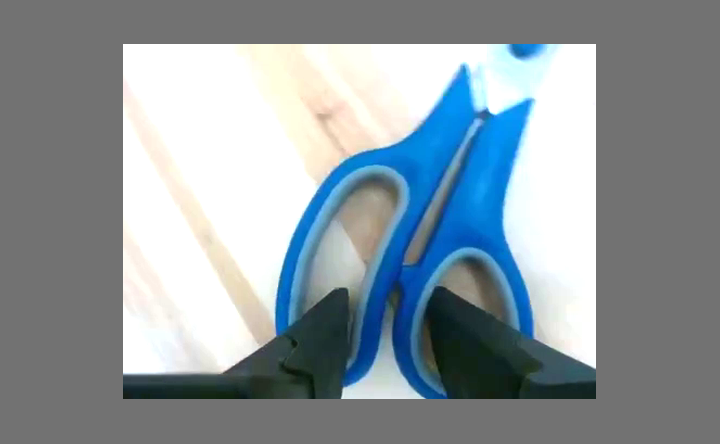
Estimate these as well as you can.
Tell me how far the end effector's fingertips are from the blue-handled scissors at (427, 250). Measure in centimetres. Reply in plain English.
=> 2.3 centimeters away.
